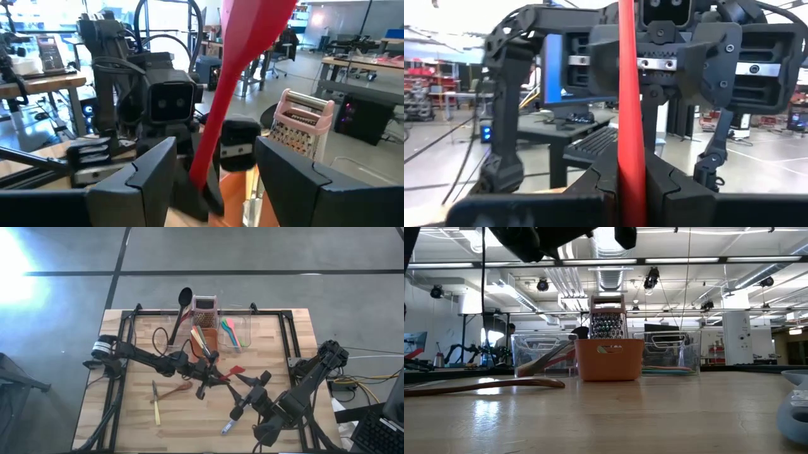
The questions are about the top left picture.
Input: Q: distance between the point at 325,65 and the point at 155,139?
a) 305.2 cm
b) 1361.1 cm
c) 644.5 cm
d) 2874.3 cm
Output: a)
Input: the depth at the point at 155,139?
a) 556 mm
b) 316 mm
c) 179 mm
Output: c)
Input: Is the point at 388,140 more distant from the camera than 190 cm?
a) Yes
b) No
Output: a)
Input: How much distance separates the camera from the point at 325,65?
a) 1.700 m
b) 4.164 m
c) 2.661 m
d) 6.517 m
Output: c)
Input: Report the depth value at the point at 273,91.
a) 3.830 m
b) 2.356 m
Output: a)
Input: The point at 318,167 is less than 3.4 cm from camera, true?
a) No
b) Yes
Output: a)
